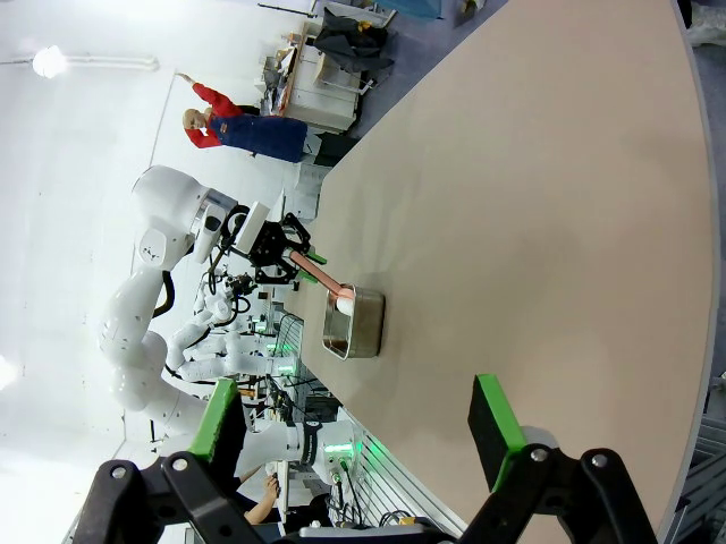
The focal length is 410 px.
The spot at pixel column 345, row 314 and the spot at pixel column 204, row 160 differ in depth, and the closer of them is the spot at pixel column 345, row 314.
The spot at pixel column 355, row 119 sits 4.34 m from the camera.
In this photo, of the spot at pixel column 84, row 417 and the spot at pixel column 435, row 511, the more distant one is the spot at pixel column 84, row 417.
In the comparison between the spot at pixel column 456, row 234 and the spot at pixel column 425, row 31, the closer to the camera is the spot at pixel column 456, row 234.
